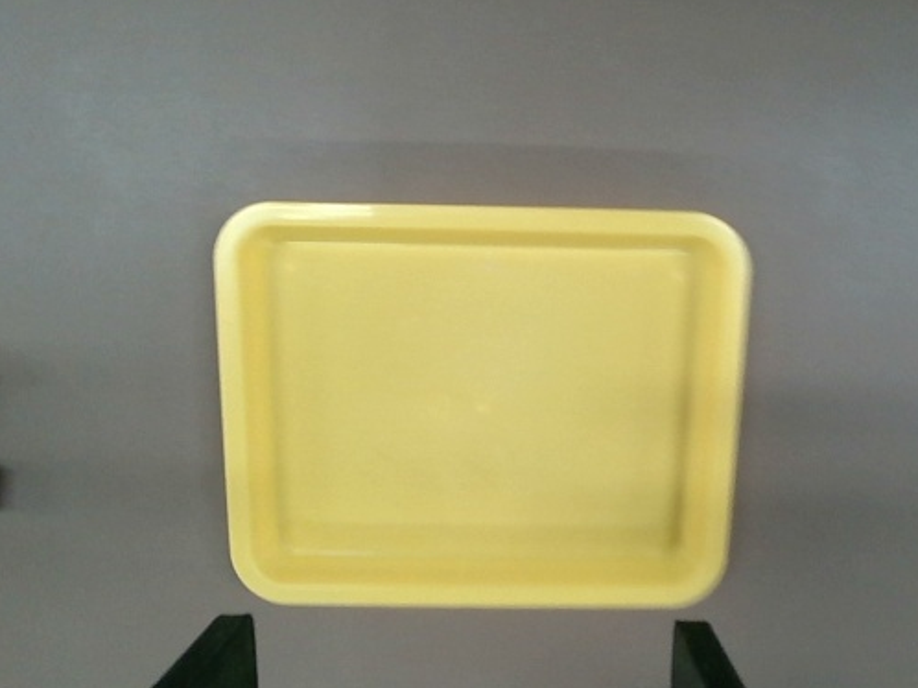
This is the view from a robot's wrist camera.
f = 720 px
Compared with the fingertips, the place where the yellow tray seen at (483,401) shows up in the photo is higher.
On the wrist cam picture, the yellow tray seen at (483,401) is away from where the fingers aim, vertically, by 0.6cm up.
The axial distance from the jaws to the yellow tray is 32.6cm.
